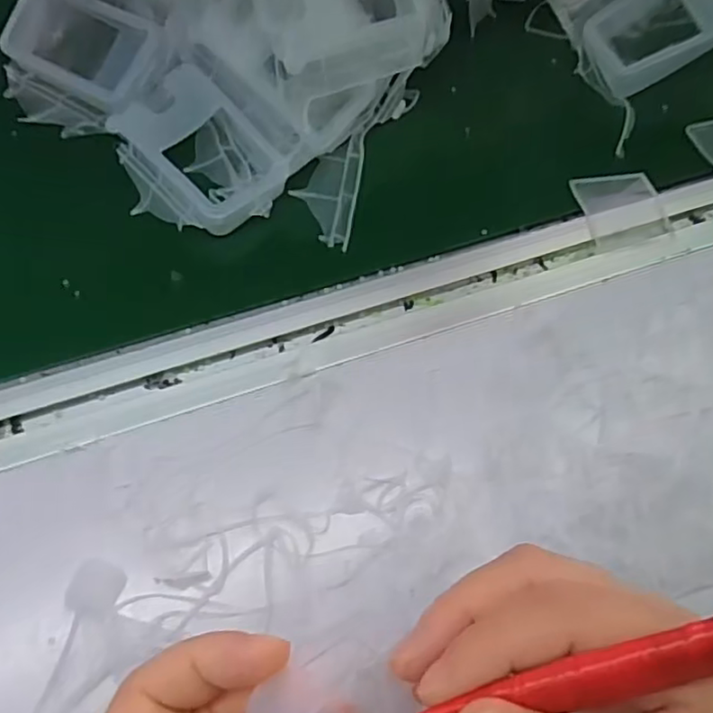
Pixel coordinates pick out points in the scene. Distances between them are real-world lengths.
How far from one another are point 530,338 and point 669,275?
0.089 m

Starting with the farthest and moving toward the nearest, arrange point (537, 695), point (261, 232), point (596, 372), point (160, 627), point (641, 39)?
point (641, 39) → point (261, 232) → point (596, 372) → point (160, 627) → point (537, 695)

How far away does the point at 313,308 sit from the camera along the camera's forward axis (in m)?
0.326

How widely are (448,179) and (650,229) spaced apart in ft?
0.559

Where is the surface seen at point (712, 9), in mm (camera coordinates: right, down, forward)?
(217, -212, 387)

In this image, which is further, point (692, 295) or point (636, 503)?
point (692, 295)

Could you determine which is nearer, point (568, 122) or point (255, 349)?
point (255, 349)

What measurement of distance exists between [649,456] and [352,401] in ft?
0.438

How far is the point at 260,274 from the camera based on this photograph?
1.098 ft

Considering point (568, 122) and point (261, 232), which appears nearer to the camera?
point (261, 232)

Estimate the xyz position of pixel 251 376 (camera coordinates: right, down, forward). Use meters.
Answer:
(-0.050, 0.010, 0.301)

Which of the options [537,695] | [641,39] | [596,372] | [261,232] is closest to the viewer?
[537,695]

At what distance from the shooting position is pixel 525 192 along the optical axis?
1.480 ft

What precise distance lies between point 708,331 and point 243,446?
0.234 metres

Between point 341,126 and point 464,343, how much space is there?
0.489 feet

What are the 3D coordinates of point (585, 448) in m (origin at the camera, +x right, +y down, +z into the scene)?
(0.102, 0.041, 0.283)

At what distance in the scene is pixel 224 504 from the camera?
27.1 centimetres

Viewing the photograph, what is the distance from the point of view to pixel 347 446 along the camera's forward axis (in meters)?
0.285

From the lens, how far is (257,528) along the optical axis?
10.57 inches

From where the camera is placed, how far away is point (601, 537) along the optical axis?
263 millimetres

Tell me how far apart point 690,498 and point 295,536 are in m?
0.169

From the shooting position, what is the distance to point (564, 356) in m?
0.308

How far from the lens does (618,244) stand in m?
0.345
